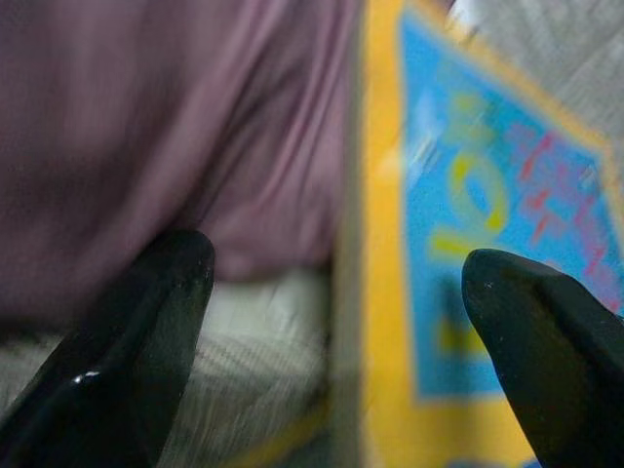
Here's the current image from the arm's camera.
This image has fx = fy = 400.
The distance between the lens and pixel (136, 216) is 8.1 cm.
Between pixel (113, 266) and pixel (461, 58), the one that comes first in depth is pixel (113, 266).
The z-distance from the camera to pixel (533, 326) is 7.2 cm.
Ranking pixel (132, 307) and pixel (381, 230) by depth, the farther comes out as pixel (381, 230).
The camera sees pixel (44, 77) at a depth of 6.6 cm.
